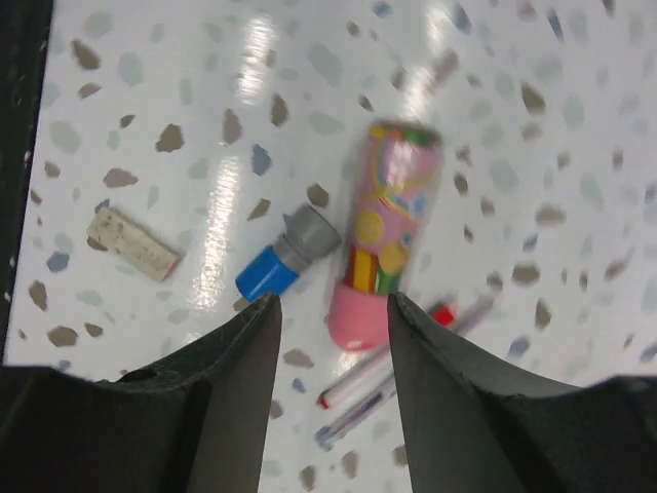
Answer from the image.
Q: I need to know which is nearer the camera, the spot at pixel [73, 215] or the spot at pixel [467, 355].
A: The spot at pixel [467, 355].
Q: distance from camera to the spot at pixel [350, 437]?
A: 275 mm.
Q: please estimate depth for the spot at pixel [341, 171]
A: 253 mm.
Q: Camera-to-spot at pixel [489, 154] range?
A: 253 mm.
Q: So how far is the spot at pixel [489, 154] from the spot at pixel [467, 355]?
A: 197 mm.
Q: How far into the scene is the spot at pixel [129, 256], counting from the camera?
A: 248 mm.
